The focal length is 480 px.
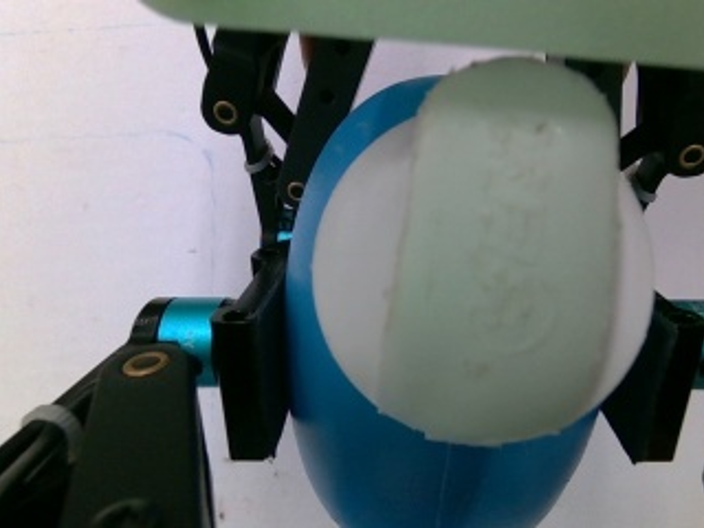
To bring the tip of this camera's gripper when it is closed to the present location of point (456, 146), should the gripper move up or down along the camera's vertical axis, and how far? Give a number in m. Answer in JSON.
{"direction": "up", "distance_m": 0.020}

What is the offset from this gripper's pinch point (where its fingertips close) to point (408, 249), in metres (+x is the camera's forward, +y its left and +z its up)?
(-0.056, 0.014, 0.008)

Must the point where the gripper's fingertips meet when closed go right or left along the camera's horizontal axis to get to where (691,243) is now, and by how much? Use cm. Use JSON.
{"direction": "right", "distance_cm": 17.2}

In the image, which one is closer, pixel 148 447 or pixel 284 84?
pixel 148 447

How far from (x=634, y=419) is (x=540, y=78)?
6.4 cm

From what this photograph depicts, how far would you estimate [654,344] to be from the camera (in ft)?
0.250

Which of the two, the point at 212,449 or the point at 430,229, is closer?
the point at 430,229

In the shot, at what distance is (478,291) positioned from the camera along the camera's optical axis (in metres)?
0.055

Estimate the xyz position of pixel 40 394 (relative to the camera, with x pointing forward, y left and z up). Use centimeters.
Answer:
(29.8, 18.4, -7.8)

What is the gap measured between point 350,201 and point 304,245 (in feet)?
0.072

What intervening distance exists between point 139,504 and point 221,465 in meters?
0.252

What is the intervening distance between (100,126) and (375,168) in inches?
11.82

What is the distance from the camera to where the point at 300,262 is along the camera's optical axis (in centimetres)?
8.8

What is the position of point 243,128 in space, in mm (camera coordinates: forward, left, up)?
(147, 32, 41)

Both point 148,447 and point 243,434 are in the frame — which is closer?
point 148,447

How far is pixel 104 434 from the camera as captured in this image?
59 mm

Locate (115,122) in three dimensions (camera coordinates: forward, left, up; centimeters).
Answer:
(30.9, 14.7, 8.9)

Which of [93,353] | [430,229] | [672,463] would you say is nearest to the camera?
[430,229]

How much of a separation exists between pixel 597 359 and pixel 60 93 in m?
0.357

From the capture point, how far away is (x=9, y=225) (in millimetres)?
311

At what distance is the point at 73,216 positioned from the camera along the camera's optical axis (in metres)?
0.306

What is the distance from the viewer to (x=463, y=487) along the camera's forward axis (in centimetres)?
8.0

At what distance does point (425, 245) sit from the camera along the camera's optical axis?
55 millimetres

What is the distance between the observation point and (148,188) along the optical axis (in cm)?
30.2

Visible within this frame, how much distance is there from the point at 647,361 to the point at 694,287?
223mm

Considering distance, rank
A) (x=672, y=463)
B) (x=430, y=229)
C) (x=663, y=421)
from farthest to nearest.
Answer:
(x=672, y=463), (x=663, y=421), (x=430, y=229)

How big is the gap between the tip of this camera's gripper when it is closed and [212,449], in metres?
0.220
